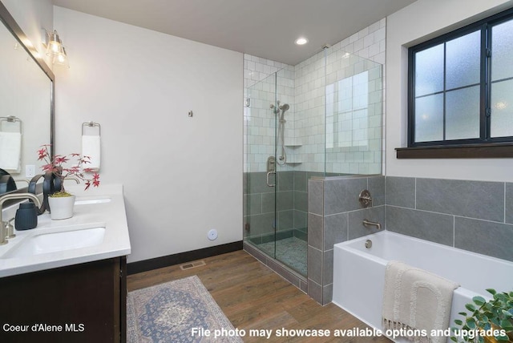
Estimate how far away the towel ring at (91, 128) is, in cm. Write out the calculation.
Edges: (81, 128), (101, 128)
True size ~ 19.2 cm
Size in the image = 101 - 81 = 20 px
Focal length ~ 230 px
Depth = focal length * true size / size in the image = 230 * 19.2 / 20 = 220.8 cm
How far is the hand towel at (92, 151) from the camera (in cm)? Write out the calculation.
Edges: (93, 135), (93, 171)
True size ~ 33.9 cm
Size in the image = 171 - 135 = 36 px
Depth = focal length * true size / size in the image = 230 * 33.9 / 36 = 216.6 cm
